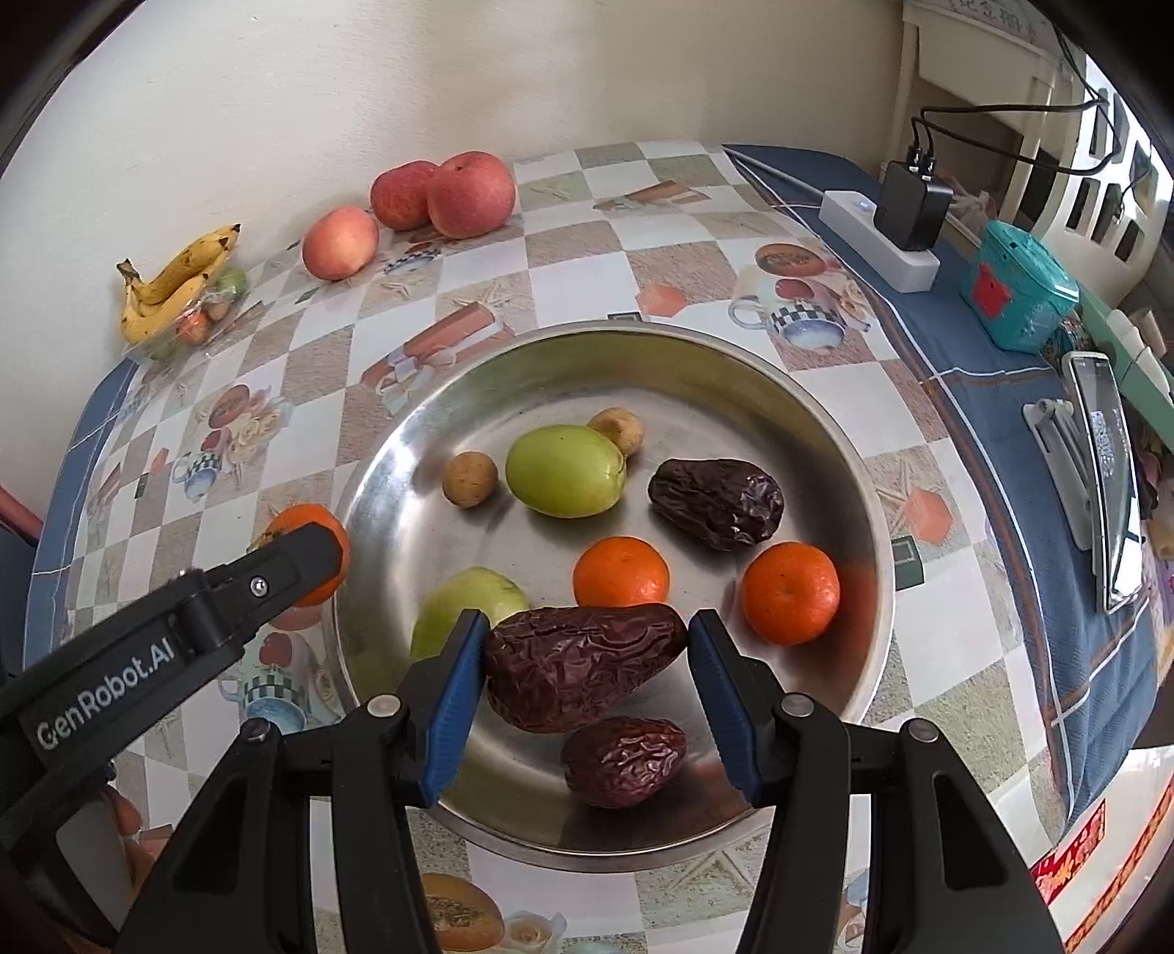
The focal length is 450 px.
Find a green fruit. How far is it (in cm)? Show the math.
Pixel: (560, 468)
Opposite edges: (505, 471), (625, 471)
Size in pixels = 625 - 505 = 120 px
Physical size ≈ 5.1 cm
Depth = focal length × physical size / size in pixels = 450 × 5.1 / 120 = 19.1 cm
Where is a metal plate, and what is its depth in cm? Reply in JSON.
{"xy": [703, 398], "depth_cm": 21.2}
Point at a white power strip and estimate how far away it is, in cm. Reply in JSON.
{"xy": [845, 213], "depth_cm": 27.0}
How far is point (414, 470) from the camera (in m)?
0.21
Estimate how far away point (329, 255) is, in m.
0.30
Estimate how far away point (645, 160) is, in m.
0.35
